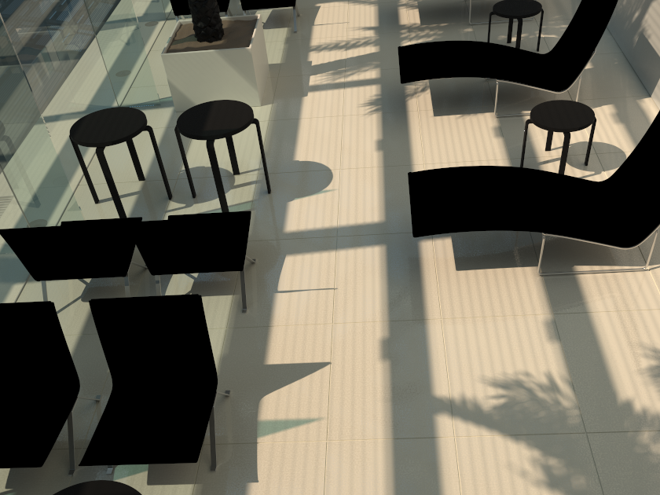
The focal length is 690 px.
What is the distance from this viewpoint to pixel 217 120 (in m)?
6.34

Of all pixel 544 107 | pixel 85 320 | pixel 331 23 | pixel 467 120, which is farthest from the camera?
pixel 331 23

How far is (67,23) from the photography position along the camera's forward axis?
7494mm

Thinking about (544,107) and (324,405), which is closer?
(324,405)

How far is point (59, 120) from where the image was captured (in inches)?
277

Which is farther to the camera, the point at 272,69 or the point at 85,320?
the point at 272,69

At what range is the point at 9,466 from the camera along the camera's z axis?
12.8ft

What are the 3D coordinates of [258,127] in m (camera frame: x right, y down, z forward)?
(-0.63, -1.03, 6.41)

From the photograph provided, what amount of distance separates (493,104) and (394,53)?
1860mm

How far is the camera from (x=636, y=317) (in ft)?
16.3

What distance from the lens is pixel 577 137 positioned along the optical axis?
23.4 feet

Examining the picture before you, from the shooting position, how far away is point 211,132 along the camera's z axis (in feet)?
20.3

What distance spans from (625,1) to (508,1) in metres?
1.40

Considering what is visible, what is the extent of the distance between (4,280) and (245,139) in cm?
304

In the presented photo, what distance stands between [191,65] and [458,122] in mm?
2995

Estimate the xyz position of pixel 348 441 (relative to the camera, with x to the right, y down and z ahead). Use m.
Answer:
(0.12, 1.24, 4.26)

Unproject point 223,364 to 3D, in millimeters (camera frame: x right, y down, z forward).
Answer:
(-779, 843, 4951)

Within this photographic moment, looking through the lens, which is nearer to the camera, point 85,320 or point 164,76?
point 85,320

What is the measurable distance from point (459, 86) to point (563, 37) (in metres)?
1.19

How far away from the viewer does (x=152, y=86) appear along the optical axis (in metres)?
8.49

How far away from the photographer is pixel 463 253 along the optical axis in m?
5.77

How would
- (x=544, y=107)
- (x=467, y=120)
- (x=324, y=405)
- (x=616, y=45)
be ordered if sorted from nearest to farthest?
(x=324, y=405), (x=544, y=107), (x=467, y=120), (x=616, y=45)

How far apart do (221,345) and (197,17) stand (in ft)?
14.6
